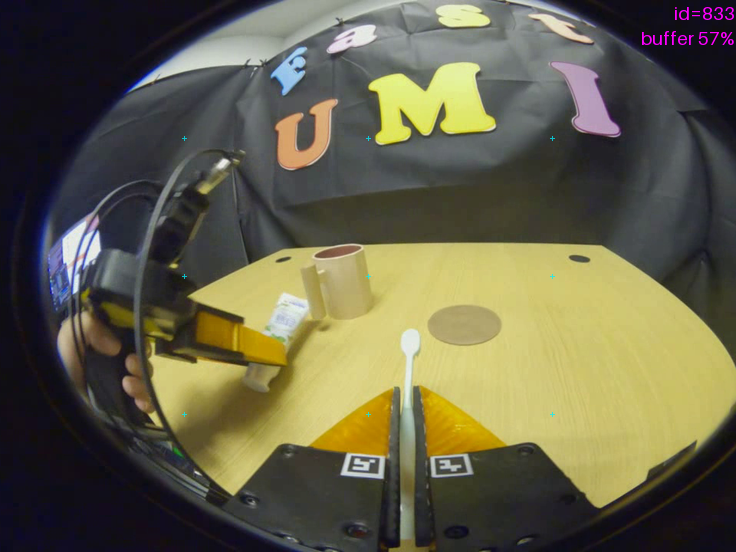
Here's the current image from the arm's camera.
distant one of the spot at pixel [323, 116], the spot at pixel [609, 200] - the spot at pixel [323, 116]
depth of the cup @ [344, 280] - 13.5 inches
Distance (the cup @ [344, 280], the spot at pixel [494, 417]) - 10.5 inches
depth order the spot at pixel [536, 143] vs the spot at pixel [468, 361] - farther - the spot at pixel [536, 143]
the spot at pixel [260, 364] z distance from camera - 9.2 inches
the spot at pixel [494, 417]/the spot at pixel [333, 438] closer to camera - the spot at pixel [333, 438]
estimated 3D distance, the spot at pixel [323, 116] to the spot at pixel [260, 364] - 35.4 inches
